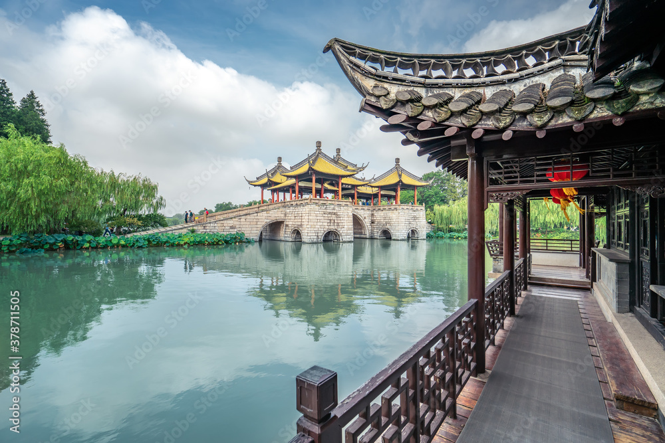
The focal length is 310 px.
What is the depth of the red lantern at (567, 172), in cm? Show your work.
Opposite edges: (546, 174), (588, 171)
True span ≈ 34.2 cm
Span in the image = √((588 − 546)² + (174 − 171)²) = 42 px
Depth = focal length × true span ÷ span in the image = 310 × 34.2 ÷ 42 = 252.4 cm
